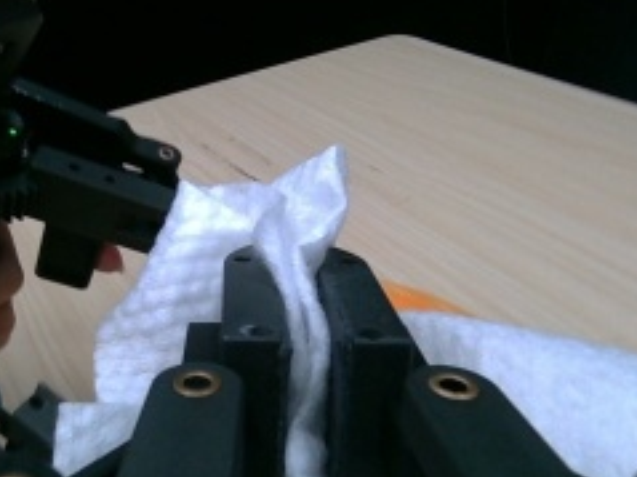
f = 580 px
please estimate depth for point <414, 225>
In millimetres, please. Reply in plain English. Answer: The distance between the lens and point <414, 225> is 382 mm.
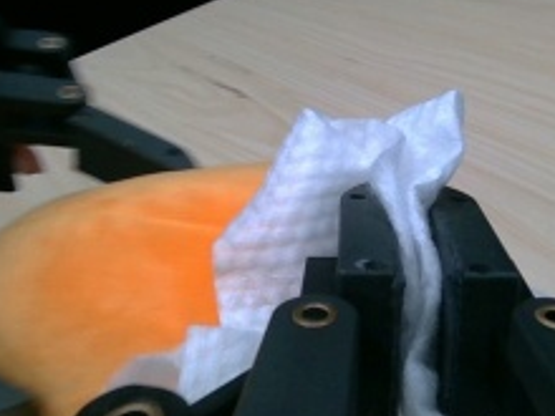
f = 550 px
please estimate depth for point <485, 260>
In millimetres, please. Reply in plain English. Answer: The distance between the lens and point <485, 260> is 74 mm.
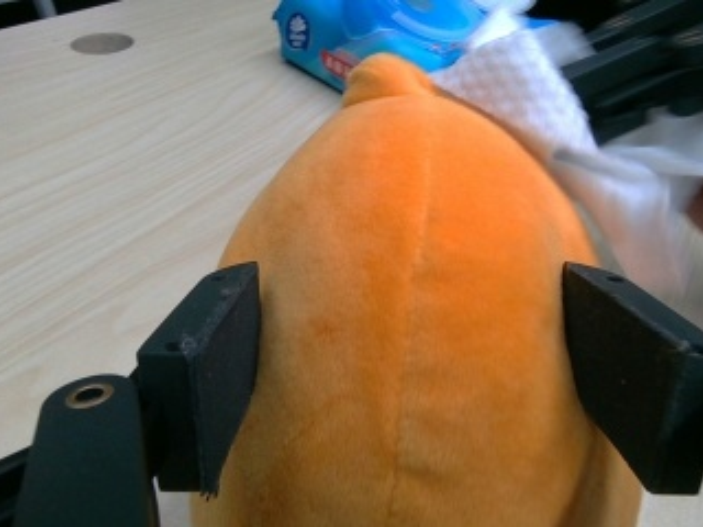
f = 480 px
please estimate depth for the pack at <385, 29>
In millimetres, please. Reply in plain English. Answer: The distance between the lens and the pack at <385, 29> is 313 mm.
